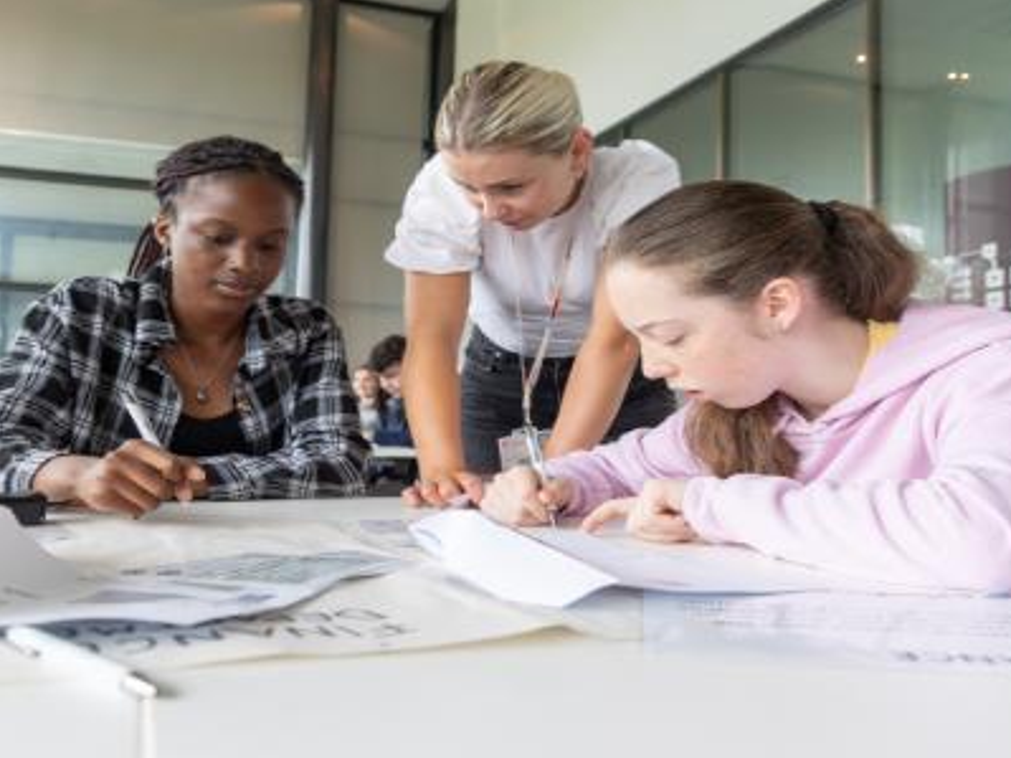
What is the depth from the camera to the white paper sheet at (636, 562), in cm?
72.2
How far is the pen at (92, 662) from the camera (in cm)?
42.2
